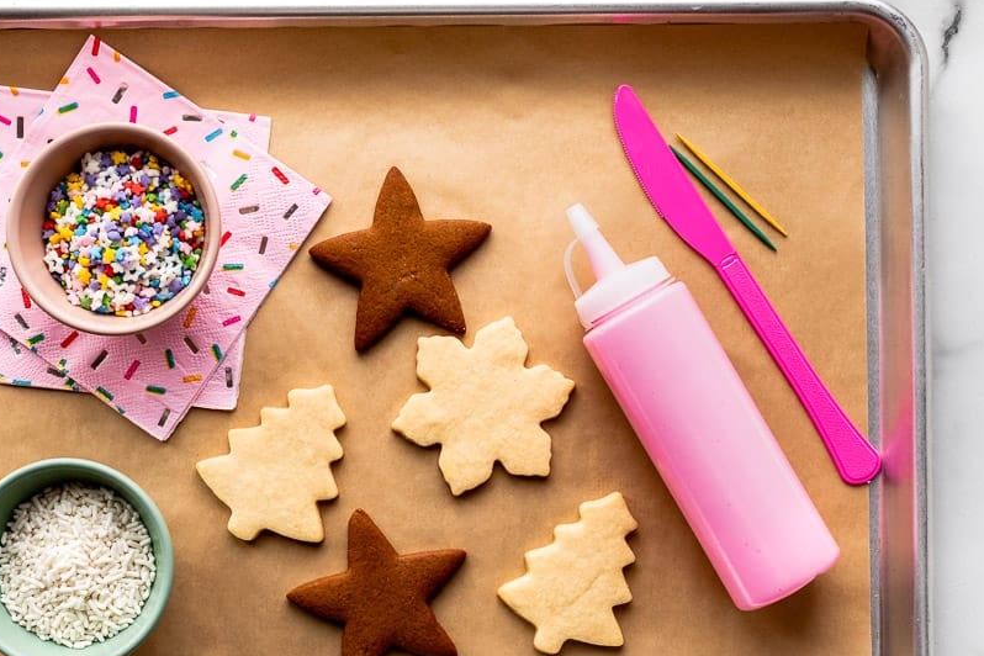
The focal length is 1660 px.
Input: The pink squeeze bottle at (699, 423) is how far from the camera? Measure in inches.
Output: 26.9
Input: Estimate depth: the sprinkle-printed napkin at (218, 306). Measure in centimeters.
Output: 71.7
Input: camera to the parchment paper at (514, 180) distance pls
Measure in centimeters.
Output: 71.9
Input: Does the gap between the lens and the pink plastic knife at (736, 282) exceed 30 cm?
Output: yes
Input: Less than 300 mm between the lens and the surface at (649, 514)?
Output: no
